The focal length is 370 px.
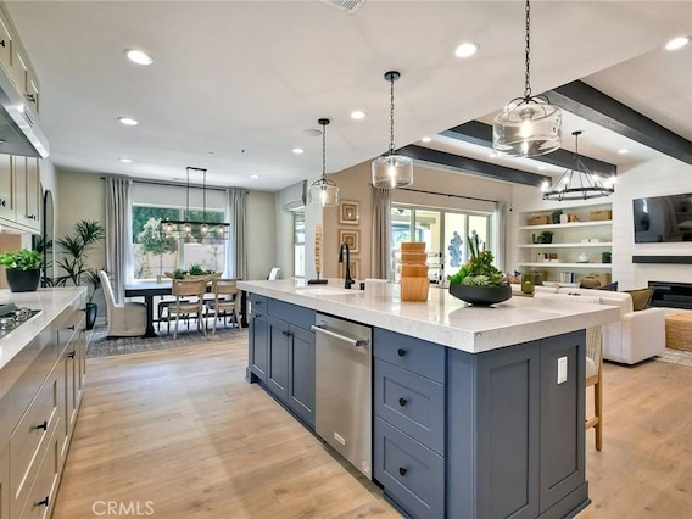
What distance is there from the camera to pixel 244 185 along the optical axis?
7.62 meters

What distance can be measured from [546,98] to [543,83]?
68cm

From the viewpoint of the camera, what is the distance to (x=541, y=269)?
9.26 meters

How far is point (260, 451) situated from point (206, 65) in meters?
2.73

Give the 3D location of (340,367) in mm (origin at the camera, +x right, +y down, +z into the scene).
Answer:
(-32, 629, 2160)

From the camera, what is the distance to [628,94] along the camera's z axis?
4.05 metres

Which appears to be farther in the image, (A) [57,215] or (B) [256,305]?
(A) [57,215]

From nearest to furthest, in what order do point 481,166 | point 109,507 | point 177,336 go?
point 109,507 → point 177,336 → point 481,166

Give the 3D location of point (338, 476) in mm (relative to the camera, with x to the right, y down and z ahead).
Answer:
(-45, 1232, 2098)

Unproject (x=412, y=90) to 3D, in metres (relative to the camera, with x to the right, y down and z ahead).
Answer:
(0.56, -1.42, 3.12)

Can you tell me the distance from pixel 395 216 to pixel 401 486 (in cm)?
632

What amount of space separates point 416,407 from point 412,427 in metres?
0.10

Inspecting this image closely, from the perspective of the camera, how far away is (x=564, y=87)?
3.57 metres

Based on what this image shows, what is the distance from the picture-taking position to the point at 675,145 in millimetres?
5421

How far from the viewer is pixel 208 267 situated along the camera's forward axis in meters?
7.83

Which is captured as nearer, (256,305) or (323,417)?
(323,417)

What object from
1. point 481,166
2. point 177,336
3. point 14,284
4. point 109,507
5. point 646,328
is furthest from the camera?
point 481,166

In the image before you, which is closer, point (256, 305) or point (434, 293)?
point (434, 293)

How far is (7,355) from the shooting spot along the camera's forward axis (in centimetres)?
110

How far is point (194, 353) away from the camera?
4.72 metres

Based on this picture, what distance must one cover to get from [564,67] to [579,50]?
22 centimetres

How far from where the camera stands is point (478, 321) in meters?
1.50

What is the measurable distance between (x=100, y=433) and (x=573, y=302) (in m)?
3.21
